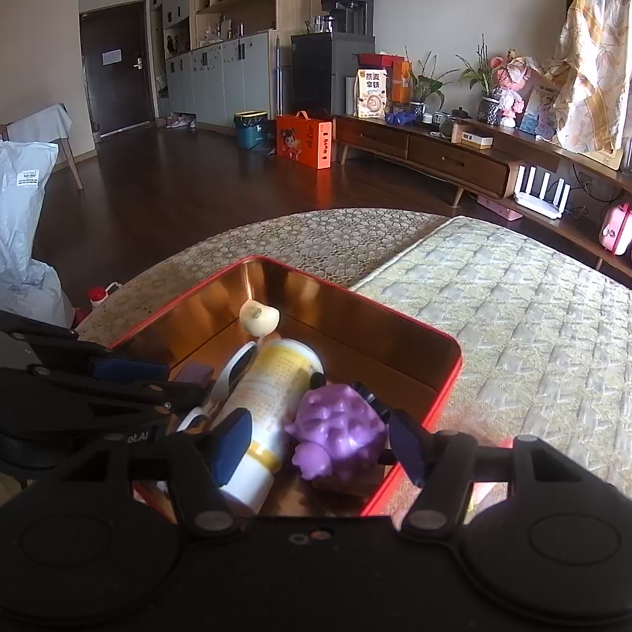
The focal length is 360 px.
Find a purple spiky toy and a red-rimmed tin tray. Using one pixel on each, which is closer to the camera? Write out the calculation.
Purple spiky toy: at (342, 435), depth ≈ 16.6 cm
Red-rimmed tin tray: at (409, 363), depth ≈ 24.8 cm
Comparison: 16.6 < 24.8
Answer: purple spiky toy
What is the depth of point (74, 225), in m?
1.722
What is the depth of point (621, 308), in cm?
34.4
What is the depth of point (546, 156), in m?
1.277
